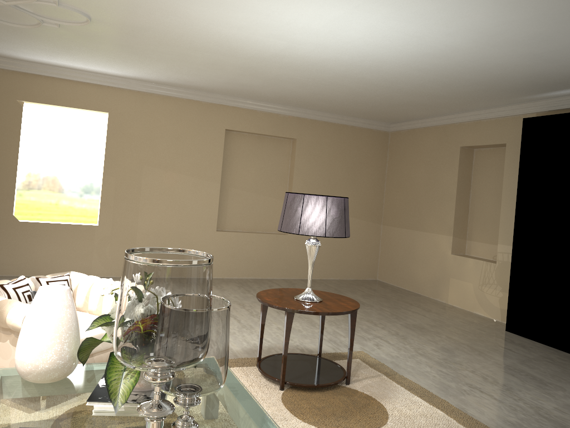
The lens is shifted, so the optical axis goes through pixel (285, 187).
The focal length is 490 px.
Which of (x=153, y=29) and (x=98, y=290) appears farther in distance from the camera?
(x=153, y=29)

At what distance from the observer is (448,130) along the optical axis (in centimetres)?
632

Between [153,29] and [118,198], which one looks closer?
[153,29]

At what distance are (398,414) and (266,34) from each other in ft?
8.99

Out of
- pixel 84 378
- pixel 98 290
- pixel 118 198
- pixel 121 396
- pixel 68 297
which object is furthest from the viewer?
pixel 84 378

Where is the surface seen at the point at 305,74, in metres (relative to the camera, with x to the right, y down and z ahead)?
(0.20, -1.12, 4.90)

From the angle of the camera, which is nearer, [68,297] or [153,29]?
[68,297]

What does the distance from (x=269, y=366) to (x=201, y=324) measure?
6.83 feet

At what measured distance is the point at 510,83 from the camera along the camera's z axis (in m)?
4.53

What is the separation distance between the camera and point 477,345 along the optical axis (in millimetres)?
4312

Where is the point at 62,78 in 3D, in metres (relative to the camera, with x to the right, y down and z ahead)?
(-2.54, -1.24, 5.62)

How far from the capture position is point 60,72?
558 centimetres

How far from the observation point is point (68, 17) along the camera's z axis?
3773 mm

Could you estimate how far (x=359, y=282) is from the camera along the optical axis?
7.03m

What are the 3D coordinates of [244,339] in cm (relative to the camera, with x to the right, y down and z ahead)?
(-32, 120, 390)

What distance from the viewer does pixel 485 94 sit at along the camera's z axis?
504cm

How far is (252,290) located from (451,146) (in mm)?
3054

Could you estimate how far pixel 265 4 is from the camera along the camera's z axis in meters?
3.15

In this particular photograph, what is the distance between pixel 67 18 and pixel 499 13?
3088 millimetres

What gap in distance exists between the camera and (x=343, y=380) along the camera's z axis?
3069mm

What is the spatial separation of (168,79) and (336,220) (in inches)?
138

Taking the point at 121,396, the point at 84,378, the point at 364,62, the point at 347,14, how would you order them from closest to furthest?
the point at 121,396, the point at 347,14, the point at 364,62, the point at 84,378

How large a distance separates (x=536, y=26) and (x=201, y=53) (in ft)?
8.91
